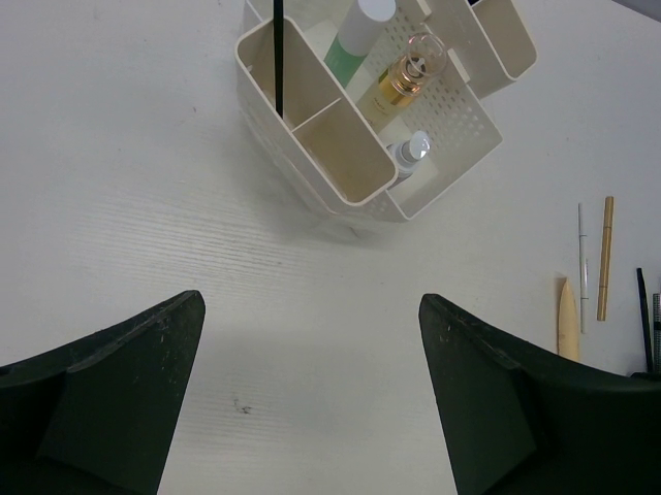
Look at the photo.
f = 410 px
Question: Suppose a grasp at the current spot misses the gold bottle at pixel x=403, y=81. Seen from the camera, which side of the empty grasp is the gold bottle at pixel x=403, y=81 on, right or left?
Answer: right

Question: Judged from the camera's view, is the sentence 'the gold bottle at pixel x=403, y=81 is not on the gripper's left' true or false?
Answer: true

